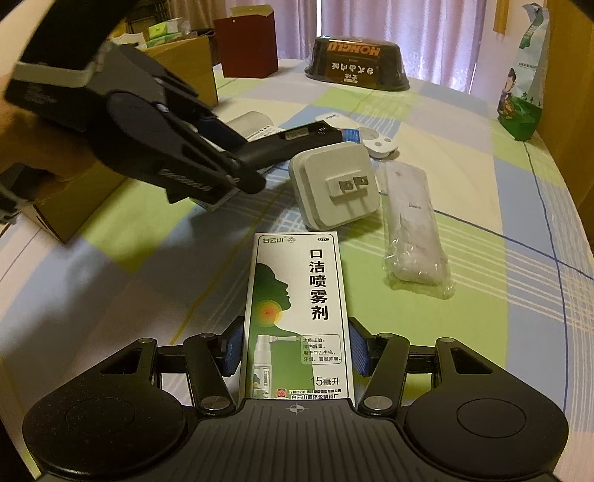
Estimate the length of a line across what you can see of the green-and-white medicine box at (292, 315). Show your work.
Real size ≈ 4.9 cm
Edges: (245, 315), (347, 316)
Size in pixels = √((347 − 245)² + (316 − 315)²) = 102 px
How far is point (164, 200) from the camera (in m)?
0.264
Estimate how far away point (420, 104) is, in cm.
39.7
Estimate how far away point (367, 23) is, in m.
0.996
